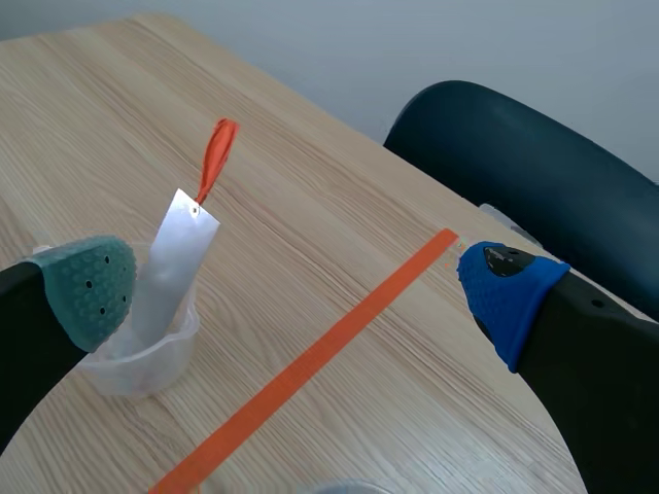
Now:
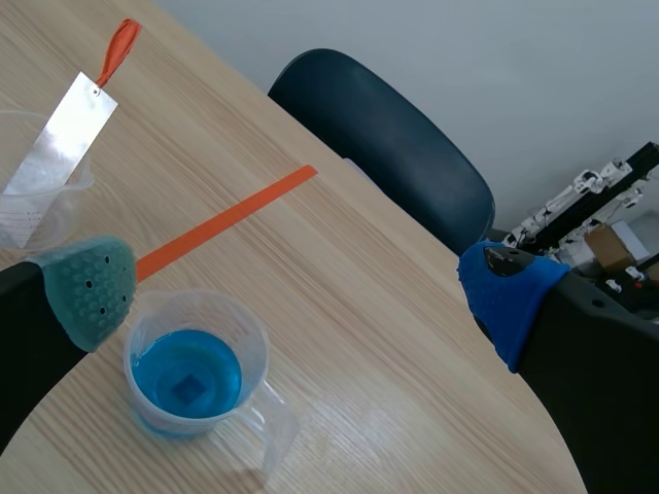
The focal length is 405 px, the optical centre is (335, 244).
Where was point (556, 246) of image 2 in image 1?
out of view
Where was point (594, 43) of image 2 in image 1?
out of view
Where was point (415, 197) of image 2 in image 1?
[590, 250]
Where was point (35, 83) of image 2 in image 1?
[151, 184]
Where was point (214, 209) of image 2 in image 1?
[342, 307]
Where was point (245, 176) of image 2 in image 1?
[373, 257]
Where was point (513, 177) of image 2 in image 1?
out of view
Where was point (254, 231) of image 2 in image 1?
[388, 328]
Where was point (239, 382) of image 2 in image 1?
out of view
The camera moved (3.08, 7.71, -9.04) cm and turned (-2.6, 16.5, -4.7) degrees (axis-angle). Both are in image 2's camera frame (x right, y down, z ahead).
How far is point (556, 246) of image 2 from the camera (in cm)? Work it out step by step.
In image 1: out of view, so can't triangulate
Estimated depth ≈ 186.4 cm
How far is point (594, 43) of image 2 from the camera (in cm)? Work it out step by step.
In image 1: out of view, so can't triangulate
Estimated depth ≈ 118.7 cm
